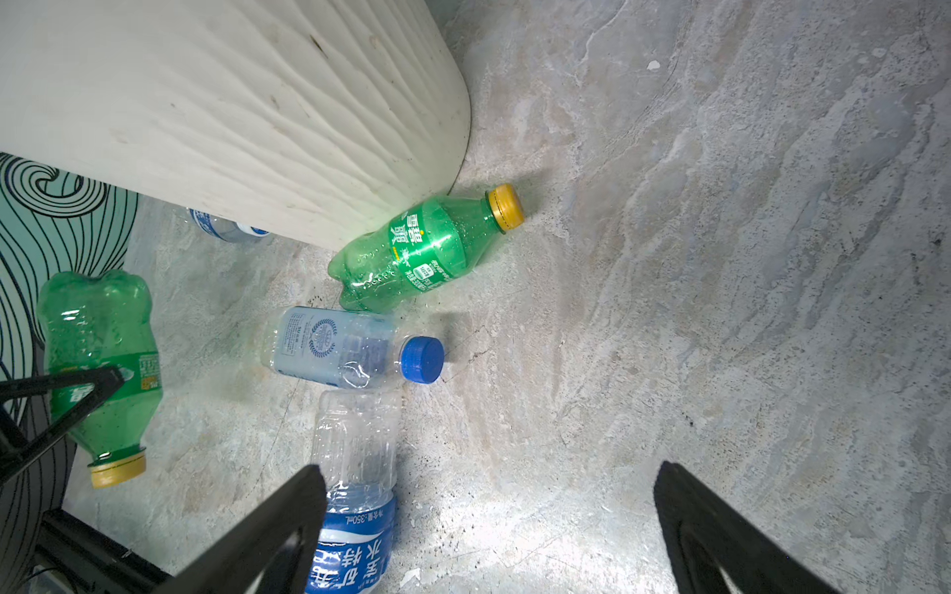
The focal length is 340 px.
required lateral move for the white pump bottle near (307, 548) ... Can't see any white pump bottle.
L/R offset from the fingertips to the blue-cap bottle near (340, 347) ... 10.8 cm left.
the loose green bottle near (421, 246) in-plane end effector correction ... 4.3 cm left and 0.8 cm up.
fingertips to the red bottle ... Not visible.
